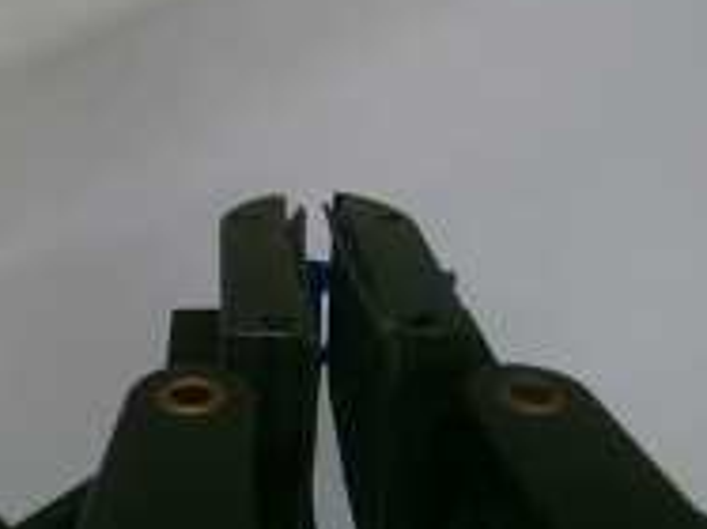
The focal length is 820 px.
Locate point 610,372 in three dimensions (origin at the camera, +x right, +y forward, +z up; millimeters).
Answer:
(44, 152, -18)

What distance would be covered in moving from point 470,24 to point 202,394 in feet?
0.434

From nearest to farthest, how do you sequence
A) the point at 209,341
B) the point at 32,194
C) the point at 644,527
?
the point at 644,527
the point at 209,341
the point at 32,194

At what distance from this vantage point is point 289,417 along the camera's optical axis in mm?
80

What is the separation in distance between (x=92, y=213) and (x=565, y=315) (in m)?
0.088

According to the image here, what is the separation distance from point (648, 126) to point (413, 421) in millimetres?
119

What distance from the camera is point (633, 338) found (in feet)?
0.512

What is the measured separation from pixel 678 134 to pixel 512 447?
128 millimetres

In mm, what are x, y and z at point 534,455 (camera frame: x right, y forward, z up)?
(14, 69, -15)

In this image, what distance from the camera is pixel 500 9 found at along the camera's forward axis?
186 mm

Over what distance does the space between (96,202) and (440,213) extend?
0.065m

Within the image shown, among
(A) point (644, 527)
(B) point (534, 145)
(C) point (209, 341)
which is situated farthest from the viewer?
(B) point (534, 145)

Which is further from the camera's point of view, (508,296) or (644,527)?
(508,296)

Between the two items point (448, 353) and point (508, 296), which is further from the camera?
point (508, 296)

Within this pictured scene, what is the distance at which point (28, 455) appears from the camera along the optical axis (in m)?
0.128

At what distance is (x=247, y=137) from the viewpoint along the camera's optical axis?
0.529 ft

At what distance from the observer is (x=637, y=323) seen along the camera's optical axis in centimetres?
15.7

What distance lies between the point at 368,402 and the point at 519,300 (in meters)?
0.075

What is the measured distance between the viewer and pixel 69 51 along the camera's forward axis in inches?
6.43

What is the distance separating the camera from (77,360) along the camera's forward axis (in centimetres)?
13.6

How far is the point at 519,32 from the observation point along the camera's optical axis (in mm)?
184

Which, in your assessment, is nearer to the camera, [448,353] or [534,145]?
[448,353]

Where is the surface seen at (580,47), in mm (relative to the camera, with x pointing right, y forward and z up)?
(48, 185, 47)
